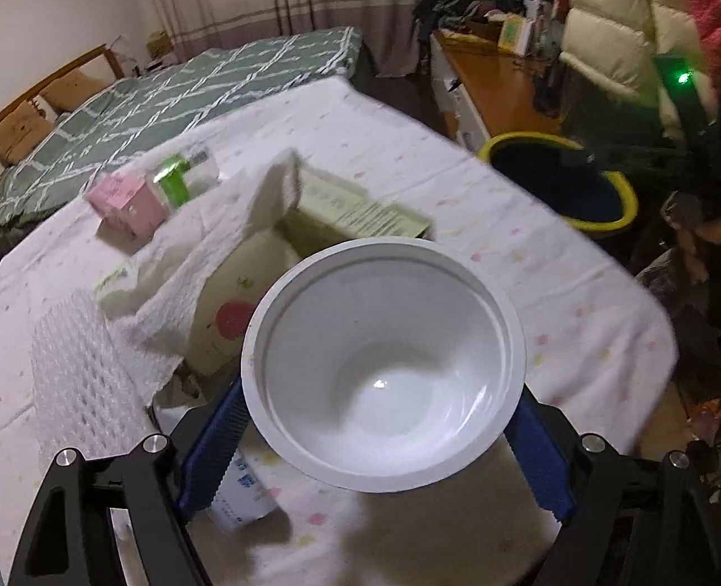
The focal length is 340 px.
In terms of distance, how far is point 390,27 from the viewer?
2.23 meters

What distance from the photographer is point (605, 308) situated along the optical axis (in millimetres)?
207

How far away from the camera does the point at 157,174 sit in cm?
29.5

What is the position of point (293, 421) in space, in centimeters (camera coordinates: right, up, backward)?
(-2.1, -4.1, -10.3)

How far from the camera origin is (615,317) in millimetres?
201

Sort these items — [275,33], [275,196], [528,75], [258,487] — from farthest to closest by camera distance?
[275,33]
[528,75]
[275,196]
[258,487]

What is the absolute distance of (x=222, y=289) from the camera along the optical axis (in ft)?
0.57

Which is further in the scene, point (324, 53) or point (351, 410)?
point (324, 53)

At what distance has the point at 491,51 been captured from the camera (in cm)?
126.8

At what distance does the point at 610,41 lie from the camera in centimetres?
33.4

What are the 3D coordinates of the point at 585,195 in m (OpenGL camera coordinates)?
(0.368, 0.157, -0.460)

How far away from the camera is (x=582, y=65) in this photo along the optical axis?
1.461ft

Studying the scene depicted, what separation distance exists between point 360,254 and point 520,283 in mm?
157

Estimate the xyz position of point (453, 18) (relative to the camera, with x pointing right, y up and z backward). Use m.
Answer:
(0.549, 1.660, -1.534)

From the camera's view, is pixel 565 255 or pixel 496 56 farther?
pixel 496 56

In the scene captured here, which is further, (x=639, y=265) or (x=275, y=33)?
(x=275, y=33)

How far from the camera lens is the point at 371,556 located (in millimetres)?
136

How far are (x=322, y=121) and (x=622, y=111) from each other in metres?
0.53

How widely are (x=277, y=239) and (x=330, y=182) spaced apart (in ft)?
0.15

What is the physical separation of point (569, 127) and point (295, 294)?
882mm

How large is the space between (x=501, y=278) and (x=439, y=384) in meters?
0.14

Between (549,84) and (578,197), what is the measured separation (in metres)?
0.52

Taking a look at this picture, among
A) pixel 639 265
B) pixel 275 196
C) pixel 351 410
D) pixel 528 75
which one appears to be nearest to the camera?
pixel 351 410
